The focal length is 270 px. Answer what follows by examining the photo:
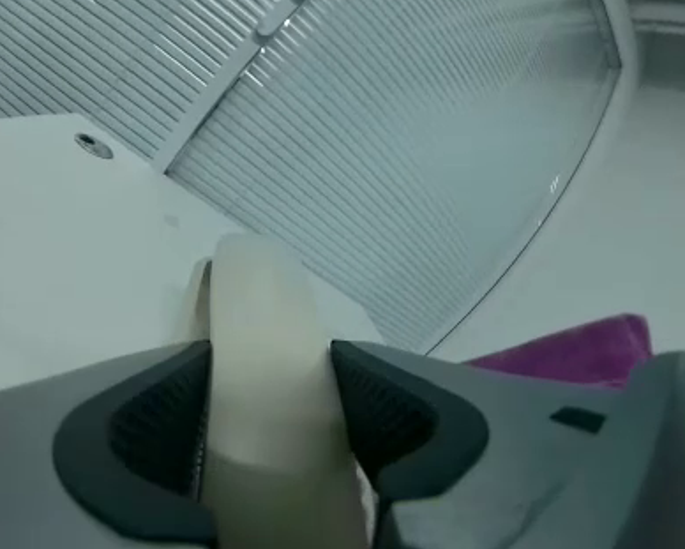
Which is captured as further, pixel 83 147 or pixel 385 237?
pixel 385 237

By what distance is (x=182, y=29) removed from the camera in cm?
27.5

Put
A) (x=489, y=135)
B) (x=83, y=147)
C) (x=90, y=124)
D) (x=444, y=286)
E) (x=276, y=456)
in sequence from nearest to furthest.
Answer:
1. (x=276, y=456)
2. (x=83, y=147)
3. (x=90, y=124)
4. (x=489, y=135)
5. (x=444, y=286)

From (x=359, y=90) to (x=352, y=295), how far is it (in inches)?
20.51

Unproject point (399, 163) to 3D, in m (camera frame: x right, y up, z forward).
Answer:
(0.143, 0.253, 0.597)

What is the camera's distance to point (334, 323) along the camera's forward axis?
51.5 cm

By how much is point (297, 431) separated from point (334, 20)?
60.3 cm

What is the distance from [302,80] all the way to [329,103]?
0.072m

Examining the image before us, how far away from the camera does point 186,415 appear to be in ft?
0.244

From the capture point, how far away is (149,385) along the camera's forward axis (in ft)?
0.186

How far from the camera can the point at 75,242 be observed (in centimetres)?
15.3

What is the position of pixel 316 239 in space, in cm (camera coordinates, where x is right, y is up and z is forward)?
(-5.9, 8.2, 62.9)

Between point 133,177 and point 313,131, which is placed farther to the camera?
point 313,131

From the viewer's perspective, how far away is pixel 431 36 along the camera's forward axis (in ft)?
1.491

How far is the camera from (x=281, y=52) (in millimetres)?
374

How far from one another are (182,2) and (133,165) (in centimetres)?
31.1

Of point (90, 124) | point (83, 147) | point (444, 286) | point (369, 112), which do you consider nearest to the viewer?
point (83, 147)

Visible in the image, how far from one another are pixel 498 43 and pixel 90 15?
3.092 feet

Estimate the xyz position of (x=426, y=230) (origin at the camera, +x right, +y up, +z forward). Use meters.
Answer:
(0.232, 0.115, 0.737)

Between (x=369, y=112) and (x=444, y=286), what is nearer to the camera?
(x=369, y=112)

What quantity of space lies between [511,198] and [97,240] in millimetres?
1019

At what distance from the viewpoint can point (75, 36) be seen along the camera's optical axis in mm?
190

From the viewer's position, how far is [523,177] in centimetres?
78.8
